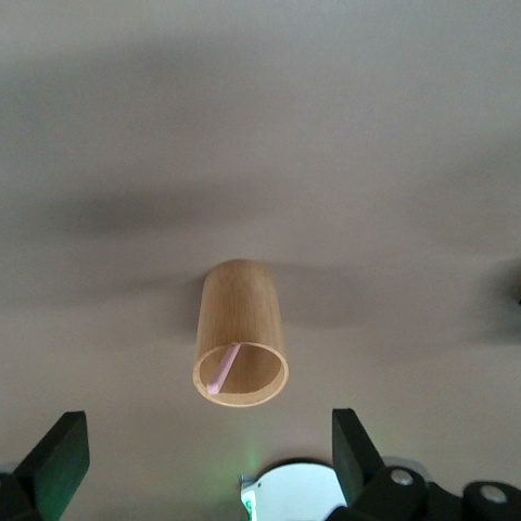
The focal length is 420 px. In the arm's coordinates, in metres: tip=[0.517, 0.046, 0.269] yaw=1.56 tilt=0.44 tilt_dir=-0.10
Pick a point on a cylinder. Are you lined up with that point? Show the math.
Cylinder: pixel (240, 308)
Spot straight below the gripper: (234, 174)
Error right in the picture: about 0.006 m
Error up in the picture: about -0.098 m
Picture right, in the arm's axes = (cos(yaw), sin(yaw)) = (cos(1.56), sin(1.56)) = (0.011, 1.000)
Picture up, in the arm's axes = (-sin(yaw), cos(yaw)) = (-1.000, 0.011)
Move = error right * picture right + error up * picture up = 0.006 * (0.011, 1.000) + (-0.098) * (-1.000, 0.011) = (0.098, 0.005) m
New position = tip + move = (0.517, 0.046) + (0.098, 0.005) = (0.615, 0.051) m
Distance to move = sqrt(0.098^2 + 0.005^2) = 0.098 m
Lined up (within 0.02 m)? 0.098 >= 0.02, so no
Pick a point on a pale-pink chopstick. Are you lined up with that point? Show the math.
Pale-pink chopstick: pixel (218, 379)
Spot straight below the gripper: (234, 174)
Error right in the picture: about -0.014 m
Error up in the picture: about -0.159 m
Picture right, in the arm's axes = (cos(yaw), sin(yaw)) = (cos(1.56), sin(1.56)) = (0.011, 1.000)
Picture up, in the arm's axes = (-sin(yaw), cos(yaw)) = (-1.000, 0.011)
Move = error right * picture right + error up * picture up = -0.014 * (0.011, 1.000) + (-0.159) * (-1.000, 0.011) = (0.159, -0.016) m
New position = tip + move = (0.517, 0.046) + (0.159, -0.016) = (0.676, 0.030) m
Distance to move = sqrt(0.159^2 + (-0.016)^2) = 0.160 m
Lined up (within 0.02 m)? 0.160 >= 0.02, so no
